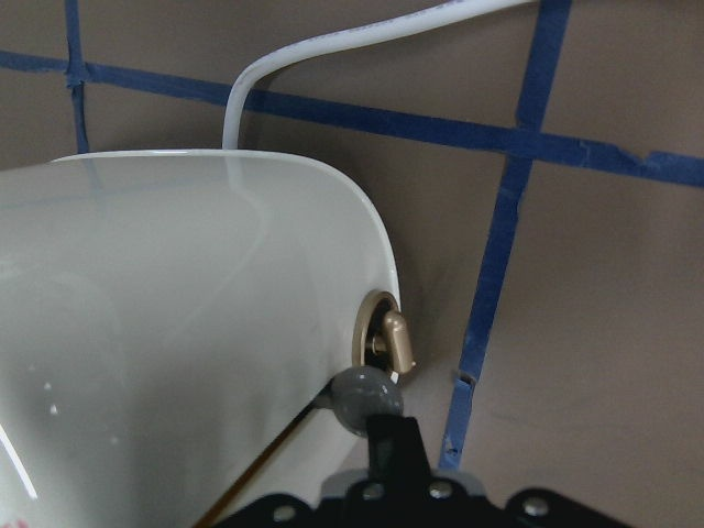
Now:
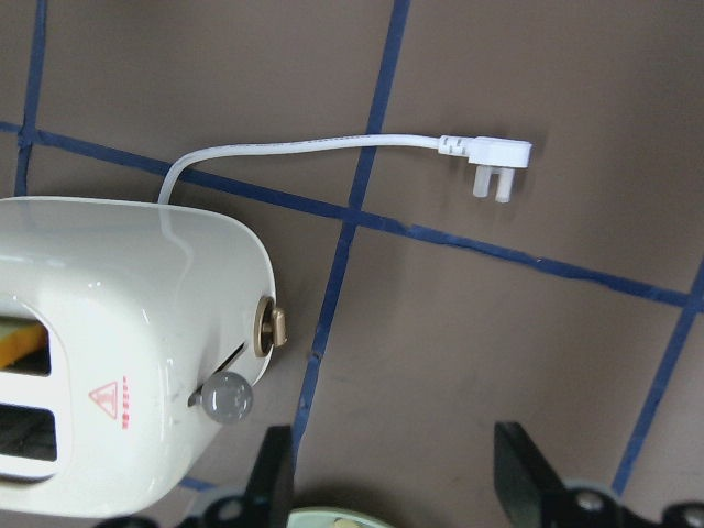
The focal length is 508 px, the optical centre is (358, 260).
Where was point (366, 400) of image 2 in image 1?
[554, 457]
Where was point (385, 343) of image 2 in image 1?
[589, 370]
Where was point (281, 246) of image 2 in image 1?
[402, 205]
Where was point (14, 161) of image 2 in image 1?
[71, 108]
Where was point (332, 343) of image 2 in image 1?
[493, 362]
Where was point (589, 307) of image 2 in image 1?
out of view
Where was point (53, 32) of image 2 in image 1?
out of view
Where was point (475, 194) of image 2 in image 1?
out of view
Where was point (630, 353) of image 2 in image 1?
out of view
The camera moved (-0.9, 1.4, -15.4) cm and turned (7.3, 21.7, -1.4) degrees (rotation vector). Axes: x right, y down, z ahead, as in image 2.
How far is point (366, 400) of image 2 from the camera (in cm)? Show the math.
In image 1: (554, 457)
Lens distortion: small
Without the rotation = (554, 457) rotated by (-7.3, -21.7, 1.4) degrees = (352, 522)
Shift in y = 522 - 400 = 122 px
Pixels from centre = 522 - 260 = 262 px
Depth = (focal length * move down - pixels from centre * move ahead) / shift = (508 * 1.4 - 262 * (-15.4)) / 122 = (711.2 - (-4034.8)) / 122 = 4746 / 122 = 38.9 cm
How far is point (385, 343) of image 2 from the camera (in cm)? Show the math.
In image 1: (589, 370)
Lens distortion: small
Without the rotation = (589, 370) rotated by (-7.3, -21.7, 1.4) degrees = (383, 430)
Shift in y = 430 - 343 = 87 px
Pixels from centre = 430 - 260 = 170 px
Depth = (focal length * move down - pixels from centre * move ahead) / shift = (508 * 1.4 - 170 * (-15.4)) / 87 = (711.2 - (-2618)) / 87 = 3329.2 / 87 = 38.3 cm
